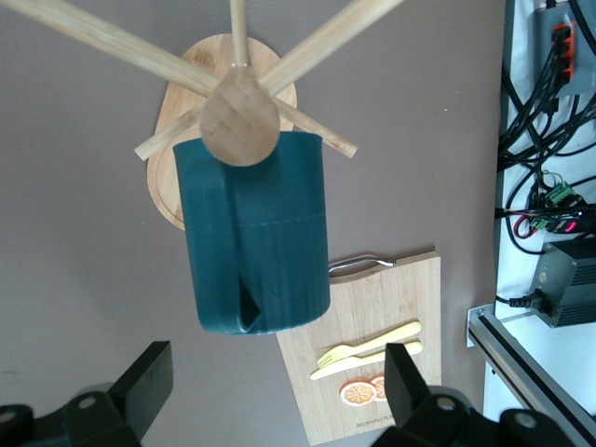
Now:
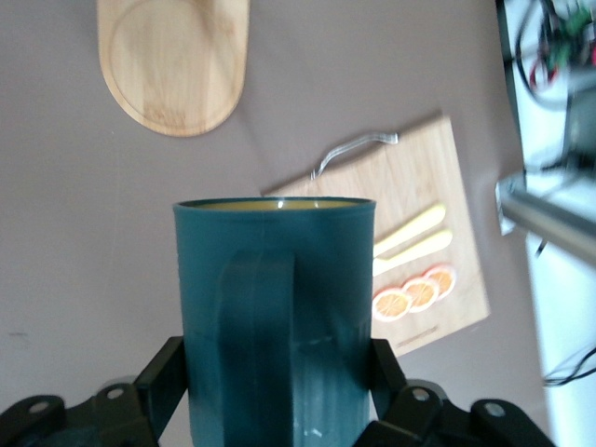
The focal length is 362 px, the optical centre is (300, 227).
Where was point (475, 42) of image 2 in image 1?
[474, 197]
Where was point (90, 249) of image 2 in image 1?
[99, 311]
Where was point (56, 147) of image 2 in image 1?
[88, 227]
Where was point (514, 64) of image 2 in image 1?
[503, 216]
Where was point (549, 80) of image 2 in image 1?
[530, 232]
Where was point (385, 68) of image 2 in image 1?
[393, 206]
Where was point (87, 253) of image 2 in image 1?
[94, 315]
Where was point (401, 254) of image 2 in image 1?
[376, 355]
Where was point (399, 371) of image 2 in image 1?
on the gripper
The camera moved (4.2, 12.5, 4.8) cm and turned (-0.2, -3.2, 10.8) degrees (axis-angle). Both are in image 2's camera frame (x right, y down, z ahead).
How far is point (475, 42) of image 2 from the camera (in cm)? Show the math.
Match in image 1: (474, 197)
Lens distortion: small
Corrected for the turn = (474, 197) rotated by (0.2, 3.2, -10.8) degrees = (490, 160)
Parallax in y = 160 − 42 = 118 px
Pixels from centre = 160 − 227 = -67 px
Depth = (focal length × move down − pixels from centre × move ahead) ÷ parallax = (362 × 12.5 − (-67) × 4.8) ÷ 118 = (4525 − (-321.6)) ÷ 118 = 4846.6 ÷ 118 = 41.1 cm
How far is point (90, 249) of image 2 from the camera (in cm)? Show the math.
Match in image 1: (99, 311)
Lens distortion: small
Corrected for the turn = (99, 311) rotated by (0.2, 3.2, -10.8) degrees = (143, 341)
Parallax in y = 341 − 249 = 92 px
Pixels from centre = 341 − 227 = 114 px
Depth = (focal length × move down − pixels from centre × move ahead) ÷ parallax = (362 × 12.5 − 114 × 4.8) ÷ 92 = (4525 − 547.2) ÷ 92 = 3977.8 ÷ 92 = 43.2 cm
